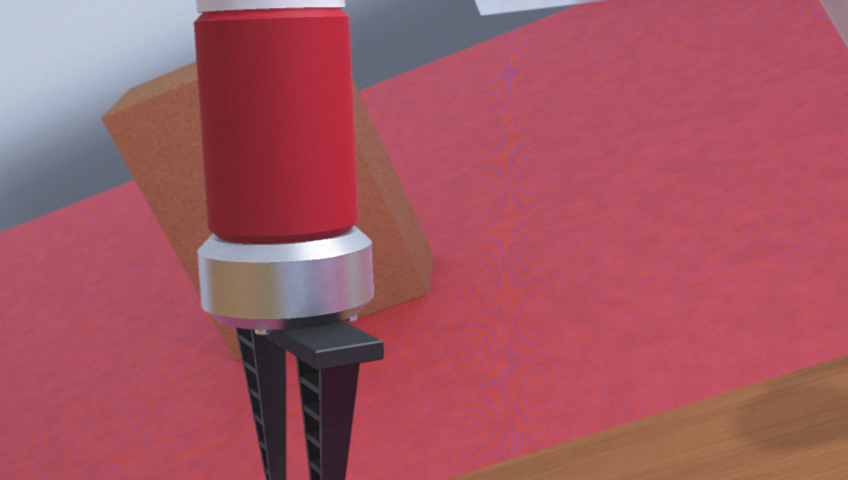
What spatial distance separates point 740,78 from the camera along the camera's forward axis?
350.3 centimetres

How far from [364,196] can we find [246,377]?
99.17 inches

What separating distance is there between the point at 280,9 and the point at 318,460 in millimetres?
143

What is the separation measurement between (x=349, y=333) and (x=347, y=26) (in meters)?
0.097

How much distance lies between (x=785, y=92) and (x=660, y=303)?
1049 millimetres

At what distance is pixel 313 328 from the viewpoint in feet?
1.213

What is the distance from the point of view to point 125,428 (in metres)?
3.079

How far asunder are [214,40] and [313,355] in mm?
101

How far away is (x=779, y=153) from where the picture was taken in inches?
115.72

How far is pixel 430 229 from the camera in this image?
3.444m

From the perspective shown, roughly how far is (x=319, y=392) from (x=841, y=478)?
0.589 metres

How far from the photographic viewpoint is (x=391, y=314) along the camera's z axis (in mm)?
3032

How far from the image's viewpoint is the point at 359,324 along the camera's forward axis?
3.058m

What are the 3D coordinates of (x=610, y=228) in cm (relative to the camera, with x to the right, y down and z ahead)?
(46.8, -2.9, 295.4)

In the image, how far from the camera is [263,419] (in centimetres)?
41.8

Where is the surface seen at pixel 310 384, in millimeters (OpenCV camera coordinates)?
(-35, 45, 365)

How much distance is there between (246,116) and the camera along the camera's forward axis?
1.176 feet

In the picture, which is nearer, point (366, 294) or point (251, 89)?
point (251, 89)

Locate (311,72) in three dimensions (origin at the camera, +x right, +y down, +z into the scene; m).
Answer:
(-0.034, -0.051, 0.360)
